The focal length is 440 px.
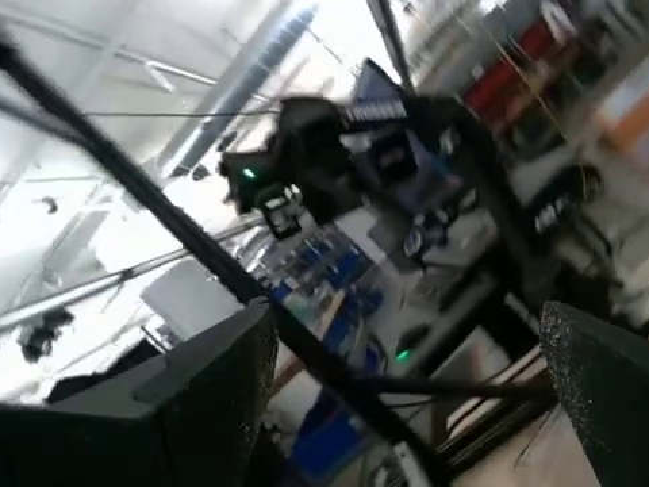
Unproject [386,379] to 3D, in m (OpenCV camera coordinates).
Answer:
(0.102, 0.222, 0.708)

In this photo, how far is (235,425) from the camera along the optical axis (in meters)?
0.08

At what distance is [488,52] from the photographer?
3751 mm

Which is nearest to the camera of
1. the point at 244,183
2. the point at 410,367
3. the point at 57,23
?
the point at 244,183

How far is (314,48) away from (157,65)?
1.53 meters

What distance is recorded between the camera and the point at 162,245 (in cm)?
470.1

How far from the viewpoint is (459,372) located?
3.585 feet

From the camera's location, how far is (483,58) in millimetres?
3776

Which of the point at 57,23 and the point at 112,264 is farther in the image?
the point at 112,264

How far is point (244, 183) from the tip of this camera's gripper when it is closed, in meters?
0.40

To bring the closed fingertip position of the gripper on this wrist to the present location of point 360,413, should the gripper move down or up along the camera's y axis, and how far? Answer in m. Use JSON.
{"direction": "down", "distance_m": 0.259}

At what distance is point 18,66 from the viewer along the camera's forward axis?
0.71m

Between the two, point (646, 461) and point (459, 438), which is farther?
point (459, 438)

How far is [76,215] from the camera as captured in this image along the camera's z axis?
4.18 metres

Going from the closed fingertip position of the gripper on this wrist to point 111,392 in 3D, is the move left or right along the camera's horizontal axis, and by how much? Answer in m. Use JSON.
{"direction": "left", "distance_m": 0.052}

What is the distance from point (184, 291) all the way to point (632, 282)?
13.708 ft

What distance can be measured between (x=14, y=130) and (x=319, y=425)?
2754 mm

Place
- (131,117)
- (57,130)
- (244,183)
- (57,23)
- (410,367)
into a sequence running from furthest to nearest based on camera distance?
(131,117) > (57,23) > (410,367) > (57,130) > (244,183)

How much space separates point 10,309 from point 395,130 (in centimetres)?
476.7

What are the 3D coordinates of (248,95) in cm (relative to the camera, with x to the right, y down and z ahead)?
(-72.3, -142.7, 430.8)

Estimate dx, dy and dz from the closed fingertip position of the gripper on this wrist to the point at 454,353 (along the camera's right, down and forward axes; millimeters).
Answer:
(319, 268, 1000)

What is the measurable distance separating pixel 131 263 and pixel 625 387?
4.92m

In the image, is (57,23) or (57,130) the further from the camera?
(57,23)

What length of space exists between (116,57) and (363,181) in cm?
336.0

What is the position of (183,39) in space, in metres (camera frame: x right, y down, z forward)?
(-1.110, -1.616, 3.589)

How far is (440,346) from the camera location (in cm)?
111.3

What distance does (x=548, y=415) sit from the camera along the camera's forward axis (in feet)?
2.10
